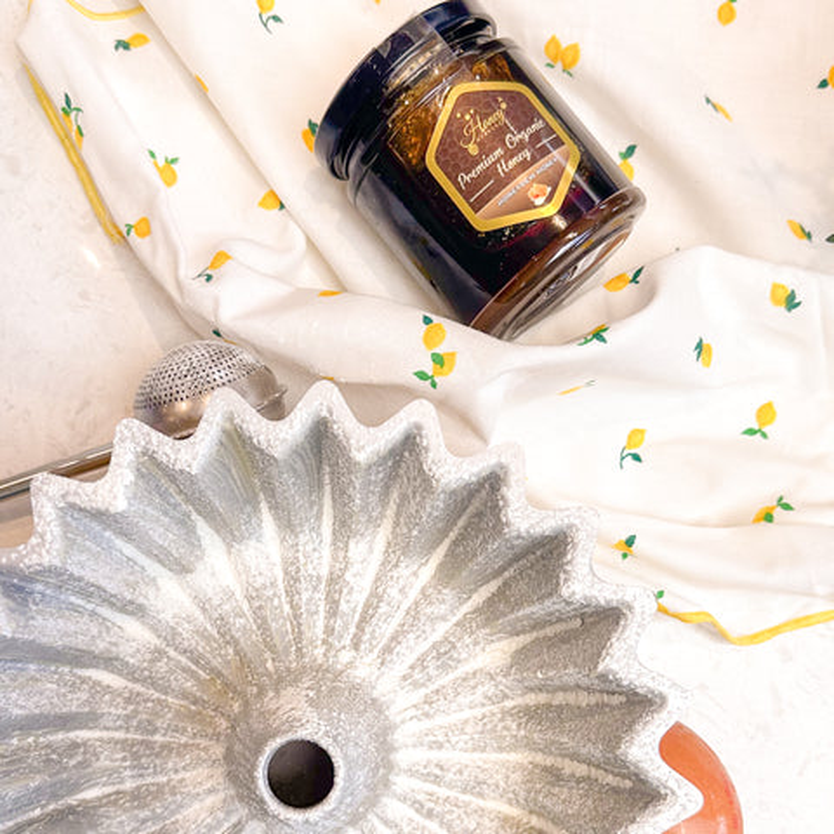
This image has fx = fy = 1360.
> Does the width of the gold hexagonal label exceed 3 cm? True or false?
true
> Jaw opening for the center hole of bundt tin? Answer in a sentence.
I'd estimate 2.2 cm.
